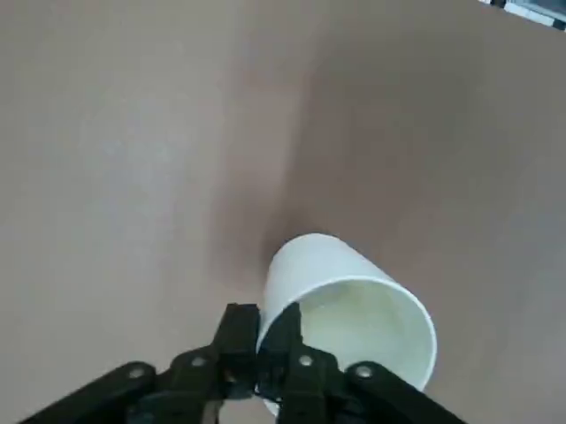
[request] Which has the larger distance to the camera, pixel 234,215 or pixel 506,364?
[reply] Depth comparison of pixel 234,215 and pixel 506,364: the farther is pixel 506,364.
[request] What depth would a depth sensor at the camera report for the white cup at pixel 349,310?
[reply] The white cup at pixel 349,310 lies at roughly 20.1 cm from the camera.
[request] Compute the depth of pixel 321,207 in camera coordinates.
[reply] Along the camera's viewing axis, pixel 321,207 is 21.0 cm out.
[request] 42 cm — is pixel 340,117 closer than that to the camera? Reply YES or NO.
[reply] YES
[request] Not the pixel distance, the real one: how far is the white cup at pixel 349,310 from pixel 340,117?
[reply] The distance of the white cup at pixel 349,310 from pixel 340,117 is about 11.2 cm.
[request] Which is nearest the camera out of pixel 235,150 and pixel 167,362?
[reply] Comparing how far pixel 235,150 and pixel 167,362 are from the camera, the nearer is pixel 235,150.
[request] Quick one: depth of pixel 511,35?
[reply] The z-distance from the camera to pixel 511,35 is 19.1 cm.
